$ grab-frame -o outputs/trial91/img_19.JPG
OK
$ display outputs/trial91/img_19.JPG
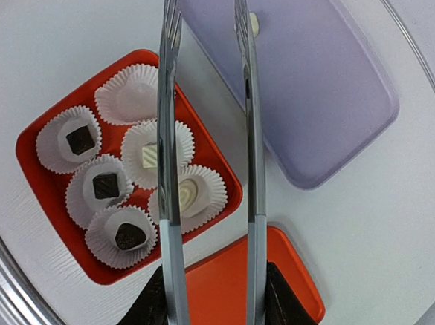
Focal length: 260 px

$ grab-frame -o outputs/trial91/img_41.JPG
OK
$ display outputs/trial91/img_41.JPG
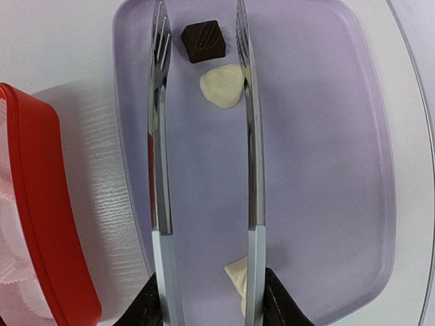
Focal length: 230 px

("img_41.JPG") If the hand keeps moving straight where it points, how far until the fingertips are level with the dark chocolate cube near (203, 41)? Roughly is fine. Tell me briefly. 11cm from the fingertips.
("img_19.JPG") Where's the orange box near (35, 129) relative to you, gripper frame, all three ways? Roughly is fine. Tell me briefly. 19cm left, 0cm up and 16cm forward, gripper frame.
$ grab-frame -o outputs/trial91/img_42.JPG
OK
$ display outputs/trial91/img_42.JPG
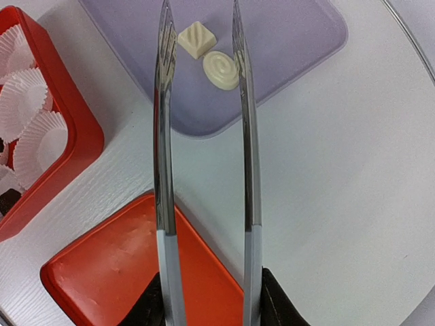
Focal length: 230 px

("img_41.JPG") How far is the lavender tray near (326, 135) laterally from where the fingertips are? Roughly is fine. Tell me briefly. 9cm right, roughly.
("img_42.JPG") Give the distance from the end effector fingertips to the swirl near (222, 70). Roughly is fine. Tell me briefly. Approximately 16cm.
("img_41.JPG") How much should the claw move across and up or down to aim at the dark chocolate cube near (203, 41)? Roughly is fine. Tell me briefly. Roughly 0cm left and 10cm up.
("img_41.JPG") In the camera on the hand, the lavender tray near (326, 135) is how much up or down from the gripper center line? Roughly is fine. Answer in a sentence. You need 3cm up.
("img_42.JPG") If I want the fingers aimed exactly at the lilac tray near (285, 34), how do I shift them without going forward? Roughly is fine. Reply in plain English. 8cm right and 11cm up to line up with the lilac tray near (285, 34).
